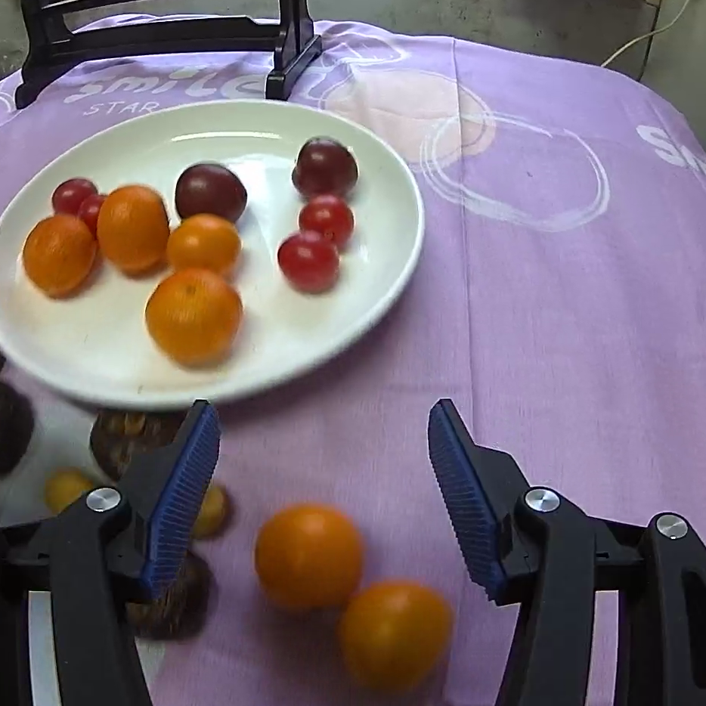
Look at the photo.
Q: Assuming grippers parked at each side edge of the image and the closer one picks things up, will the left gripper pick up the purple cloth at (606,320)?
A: no
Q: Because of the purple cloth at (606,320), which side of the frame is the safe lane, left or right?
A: left
